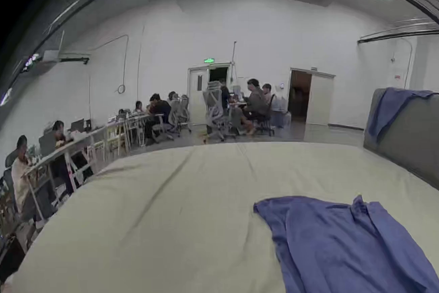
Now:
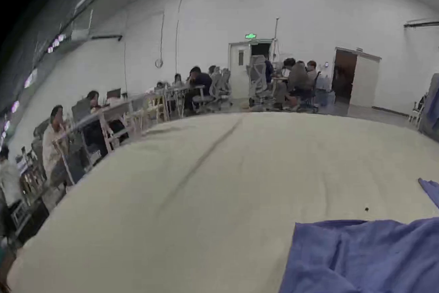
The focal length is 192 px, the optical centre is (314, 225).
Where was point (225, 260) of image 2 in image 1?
[169, 289]
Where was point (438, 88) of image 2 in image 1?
[379, 102]
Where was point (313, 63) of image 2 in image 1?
[268, 86]
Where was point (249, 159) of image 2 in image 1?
[192, 200]
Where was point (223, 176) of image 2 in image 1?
[170, 217]
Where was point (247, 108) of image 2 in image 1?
[205, 135]
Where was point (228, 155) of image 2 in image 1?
[175, 196]
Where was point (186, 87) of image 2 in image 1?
[146, 115]
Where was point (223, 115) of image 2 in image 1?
[176, 151]
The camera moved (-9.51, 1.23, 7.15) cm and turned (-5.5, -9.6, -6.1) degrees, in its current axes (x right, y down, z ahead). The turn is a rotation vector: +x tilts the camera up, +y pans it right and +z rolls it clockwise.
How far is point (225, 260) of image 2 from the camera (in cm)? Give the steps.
Match in image 1: (169, 289)
Lens distortion: too large to triangulate
Estimated depth ≈ 24.2 cm
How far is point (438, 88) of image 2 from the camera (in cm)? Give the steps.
Match in image 1: (379, 102)
Lens distortion: too large to triangulate
Estimated depth ≈ 87.6 cm
